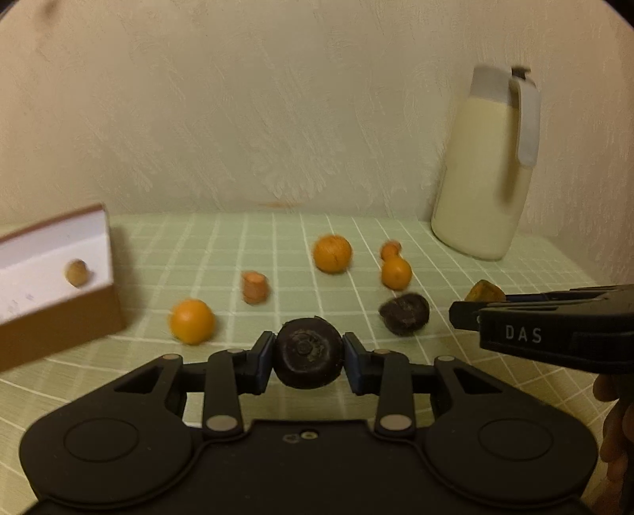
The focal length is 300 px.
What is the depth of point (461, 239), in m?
0.372
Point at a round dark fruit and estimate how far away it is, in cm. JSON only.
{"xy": [308, 359], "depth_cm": 13.1}
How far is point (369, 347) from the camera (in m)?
0.224
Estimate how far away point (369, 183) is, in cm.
44.1
